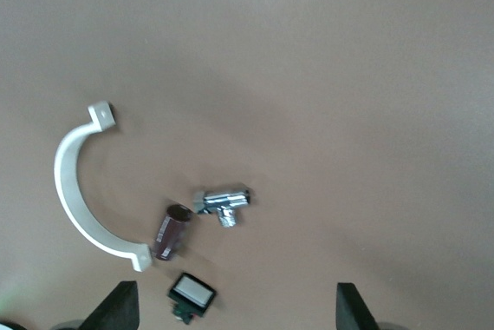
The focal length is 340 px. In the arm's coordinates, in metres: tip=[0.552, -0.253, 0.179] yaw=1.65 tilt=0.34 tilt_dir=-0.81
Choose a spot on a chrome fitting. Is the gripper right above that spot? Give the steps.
Chrome fitting: at (224, 205)
Spot straight below the gripper: (297, 183)
Offset right in the image ≈ -0.072 m
Offset up in the image ≈ -0.022 m
Image right, in the arm's axes = (cos(yaw), sin(yaw)) = (cos(1.65), sin(1.65)) = (-0.079, 0.997)
Image up, in the arm's axes = (-sin(yaw), cos(yaw)) = (-0.997, -0.079)
Move = offset right * image right + offset up * image up = -0.072 * (-0.079, 0.997) + (-0.022) * (-0.997, -0.079) = (0.028, -0.070) m
Target = tip + move = (0.552, -0.253) + (0.028, -0.070) = (0.580, -0.323) m
Length of the move = sqrt(0.028^2 + (-0.070)^2) = 0.075 m
Lined up (within 0.02 m)? 0.075 >= 0.02, so no
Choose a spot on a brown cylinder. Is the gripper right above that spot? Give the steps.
Brown cylinder: at (172, 231)
Spot straight below the gripper: (297, 183)
Offset right in the image ≈ -0.130 m
Offset up in the image ≈ -0.055 m
Image right, in the arm's axes = (cos(yaw), sin(yaw)) = (cos(1.65), sin(1.65)) = (-0.079, 0.997)
Image up, in the arm's axes = (-sin(yaw), cos(yaw)) = (-0.997, -0.079)
Move = offset right * image right + offset up * image up = -0.130 * (-0.079, 0.997) + (-0.055) * (-0.997, -0.079) = (0.065, -0.125) m
Target = tip + move = (0.552, -0.253) + (0.065, -0.125) = (0.617, -0.378) m
Length of the move = sqrt(0.065^2 + (-0.125)^2) = 0.141 m
Lined up (within 0.02 m)? 0.141 >= 0.02, so no
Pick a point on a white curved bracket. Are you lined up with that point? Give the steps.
White curved bracket: at (74, 196)
Spot straight below the gripper: (297, 183)
Offset right in the image ≈ -0.273 m
Offset up in the image ≈ -0.035 m
Image right, in the arm's axes = (cos(yaw), sin(yaw)) = (cos(1.65), sin(1.65)) = (-0.079, 0.997)
Image up, in the arm's axes = (-sin(yaw), cos(yaw)) = (-0.997, -0.079)
Move = offset right * image right + offset up * image up = -0.273 * (-0.079, 0.997) + (-0.035) * (-0.997, -0.079) = (0.056, -0.269) m
Target = tip + move = (0.552, -0.253) + (0.056, -0.269) = (0.608, -0.522) m
Length of the move = sqrt(0.056^2 + (-0.269)^2) = 0.275 m
Lined up (within 0.02 m)? 0.275 >= 0.02, so no
